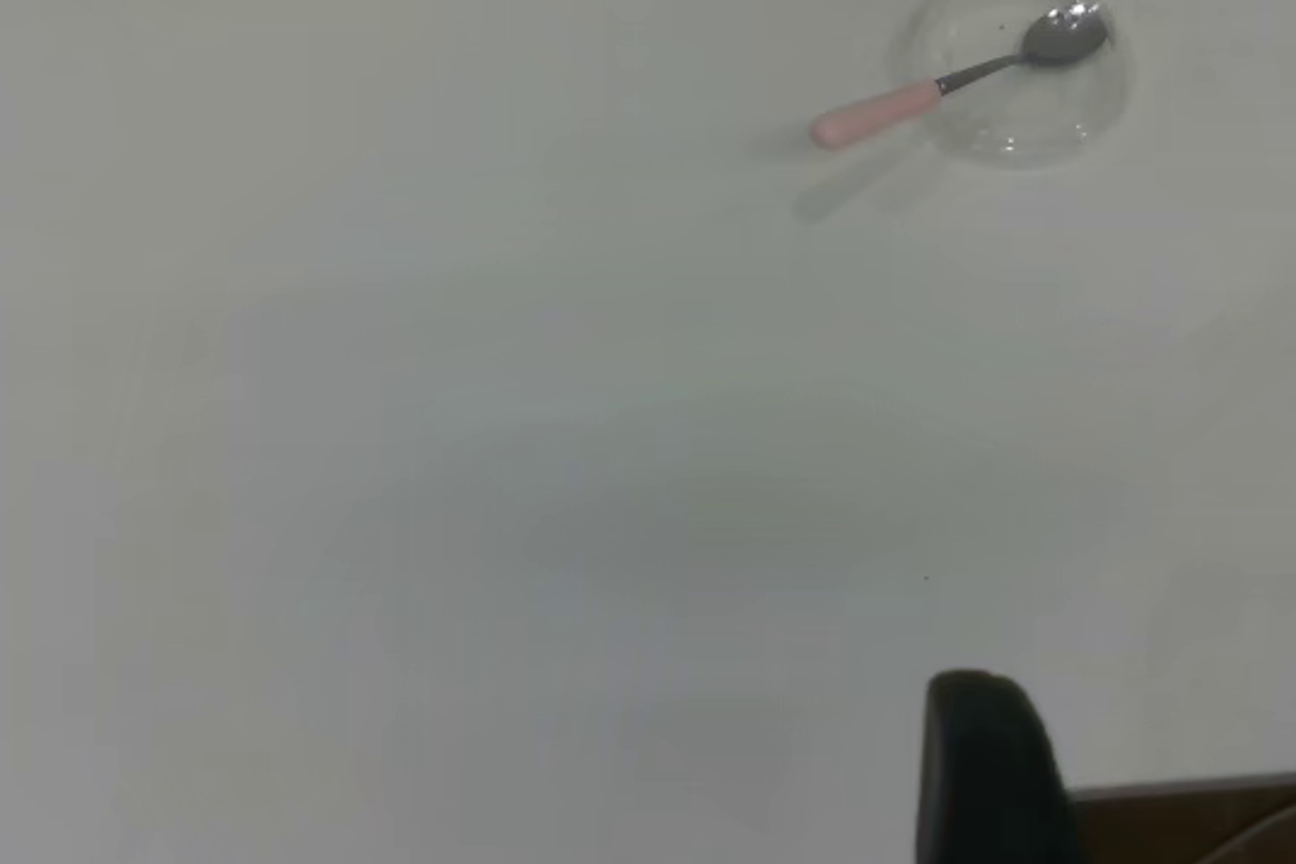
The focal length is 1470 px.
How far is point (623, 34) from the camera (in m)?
0.594
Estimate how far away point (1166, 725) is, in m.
0.471
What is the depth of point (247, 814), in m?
0.468
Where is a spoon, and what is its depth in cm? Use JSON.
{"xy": [1067, 34], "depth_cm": 58.1}
